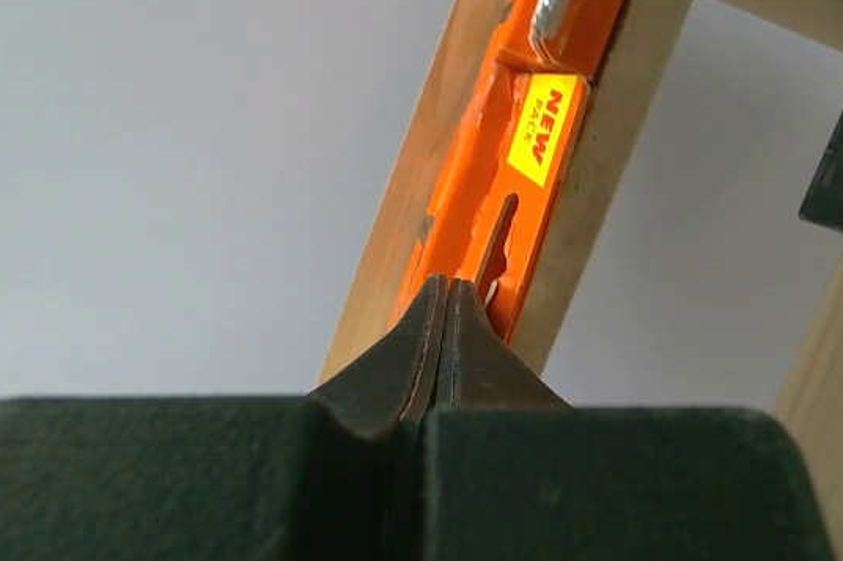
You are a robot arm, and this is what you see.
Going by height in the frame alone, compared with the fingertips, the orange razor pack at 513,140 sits higher.
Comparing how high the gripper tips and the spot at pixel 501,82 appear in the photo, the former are lower.
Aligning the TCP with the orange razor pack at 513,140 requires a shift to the right.
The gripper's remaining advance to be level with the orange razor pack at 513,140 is 0.03 m.
